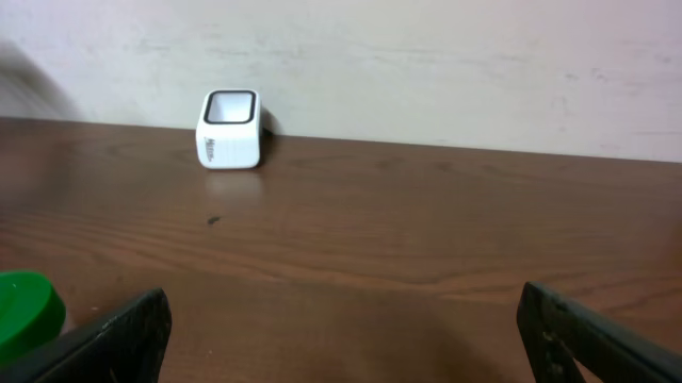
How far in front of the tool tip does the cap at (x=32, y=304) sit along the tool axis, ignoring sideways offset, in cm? about 7.6 centimeters
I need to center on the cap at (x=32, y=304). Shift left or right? left
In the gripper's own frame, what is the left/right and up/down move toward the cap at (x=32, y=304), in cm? 17.3 centimeters left, 6.8 centimeters down
